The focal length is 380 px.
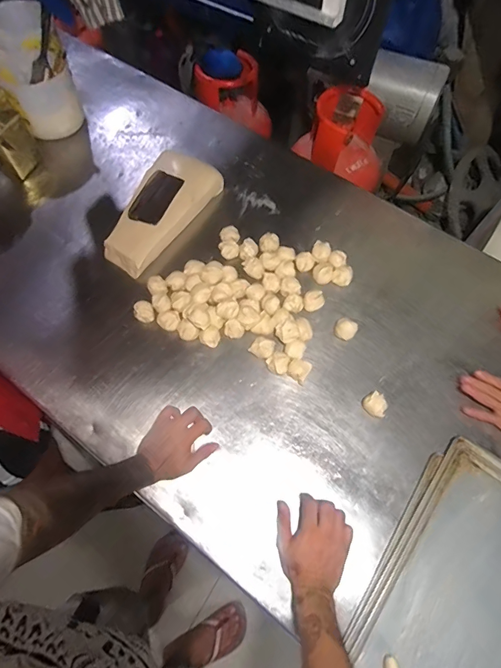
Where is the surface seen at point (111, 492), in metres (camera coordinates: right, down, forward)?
(-0.198, 0.225, 0.538)

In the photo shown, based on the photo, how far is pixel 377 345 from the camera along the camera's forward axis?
76.0cm

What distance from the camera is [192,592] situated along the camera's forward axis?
1255 millimetres

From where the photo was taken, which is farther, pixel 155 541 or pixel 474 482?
pixel 155 541

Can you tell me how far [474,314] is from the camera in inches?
30.82

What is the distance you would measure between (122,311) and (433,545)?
2.334ft

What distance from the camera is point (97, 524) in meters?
1.303

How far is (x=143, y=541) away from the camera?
1301 millimetres

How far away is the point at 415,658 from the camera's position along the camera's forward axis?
0.546 meters

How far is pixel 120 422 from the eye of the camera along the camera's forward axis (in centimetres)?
70.3

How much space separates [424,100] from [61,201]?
3.687 ft

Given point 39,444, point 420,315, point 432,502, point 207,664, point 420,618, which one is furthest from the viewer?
point 207,664

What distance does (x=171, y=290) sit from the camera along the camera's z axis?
0.810 meters

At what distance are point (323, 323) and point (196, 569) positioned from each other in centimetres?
101.4

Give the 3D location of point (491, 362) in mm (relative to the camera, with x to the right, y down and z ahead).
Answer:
(482, 57, 756)

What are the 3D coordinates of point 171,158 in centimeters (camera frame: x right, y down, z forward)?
(-19.3, -42.6, 91.9)

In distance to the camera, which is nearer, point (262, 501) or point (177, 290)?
point (262, 501)

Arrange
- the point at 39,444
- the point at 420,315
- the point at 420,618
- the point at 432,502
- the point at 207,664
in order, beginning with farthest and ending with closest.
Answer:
the point at 207,664
the point at 39,444
the point at 420,315
the point at 432,502
the point at 420,618

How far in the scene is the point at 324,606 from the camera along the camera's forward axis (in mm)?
519

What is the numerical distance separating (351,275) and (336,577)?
1.831 ft

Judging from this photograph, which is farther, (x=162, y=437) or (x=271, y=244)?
(x=271, y=244)

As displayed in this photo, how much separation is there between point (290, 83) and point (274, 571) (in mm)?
1879

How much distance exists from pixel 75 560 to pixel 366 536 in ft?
3.456
